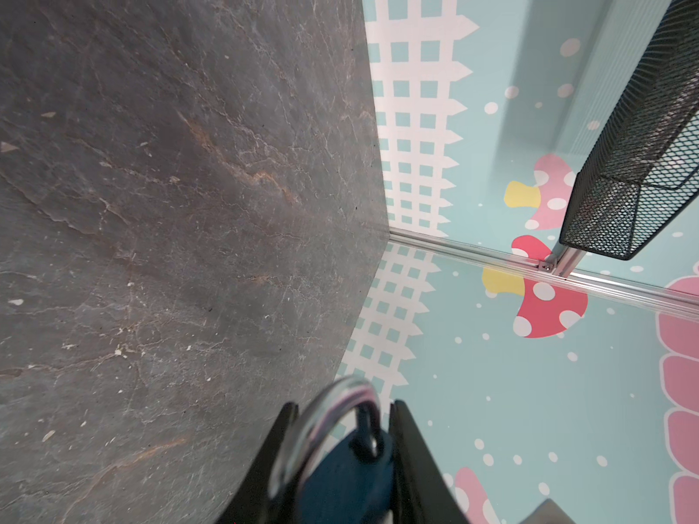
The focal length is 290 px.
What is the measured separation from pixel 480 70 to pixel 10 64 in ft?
1.763

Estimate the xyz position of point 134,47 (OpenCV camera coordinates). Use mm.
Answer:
(-135, -125, 174)

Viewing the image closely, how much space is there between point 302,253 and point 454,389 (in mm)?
487

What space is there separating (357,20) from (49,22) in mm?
376

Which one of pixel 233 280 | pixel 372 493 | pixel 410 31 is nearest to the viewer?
pixel 372 493

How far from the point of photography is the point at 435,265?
0.841m

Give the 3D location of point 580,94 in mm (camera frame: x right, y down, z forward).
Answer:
(348, -236, 448)

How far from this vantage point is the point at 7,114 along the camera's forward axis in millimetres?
134

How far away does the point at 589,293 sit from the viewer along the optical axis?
0.728m

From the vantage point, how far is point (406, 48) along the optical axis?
1.572 ft

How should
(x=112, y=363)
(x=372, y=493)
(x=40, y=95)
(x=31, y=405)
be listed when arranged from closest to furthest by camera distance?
(x=372, y=493), (x=40, y=95), (x=31, y=405), (x=112, y=363)

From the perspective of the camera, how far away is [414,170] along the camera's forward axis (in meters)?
0.681

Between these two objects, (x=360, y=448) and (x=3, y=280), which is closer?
(x=360, y=448)

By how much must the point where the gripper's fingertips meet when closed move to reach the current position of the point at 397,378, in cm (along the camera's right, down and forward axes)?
(11.7, 21.2, 61.7)

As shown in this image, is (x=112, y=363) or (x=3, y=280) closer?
(x=3, y=280)

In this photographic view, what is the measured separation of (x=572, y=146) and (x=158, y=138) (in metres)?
0.612

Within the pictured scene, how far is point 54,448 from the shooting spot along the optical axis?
18.8cm

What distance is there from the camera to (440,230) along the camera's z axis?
2.700 ft

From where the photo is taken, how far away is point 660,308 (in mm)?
680

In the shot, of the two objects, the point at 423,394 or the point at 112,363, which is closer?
the point at 112,363

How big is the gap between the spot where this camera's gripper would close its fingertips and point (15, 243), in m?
0.189

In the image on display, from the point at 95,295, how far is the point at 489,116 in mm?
593

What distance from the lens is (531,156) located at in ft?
1.813

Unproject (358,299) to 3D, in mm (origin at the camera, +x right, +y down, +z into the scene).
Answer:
(20, 84, 720)

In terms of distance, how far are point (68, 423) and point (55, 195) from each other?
0.143 metres

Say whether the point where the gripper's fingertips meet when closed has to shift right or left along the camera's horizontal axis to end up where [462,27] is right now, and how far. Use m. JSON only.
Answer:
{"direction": "right", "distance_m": 0.170}

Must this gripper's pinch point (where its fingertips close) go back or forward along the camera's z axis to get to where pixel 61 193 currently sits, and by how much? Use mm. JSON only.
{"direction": "forward", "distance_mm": 64}
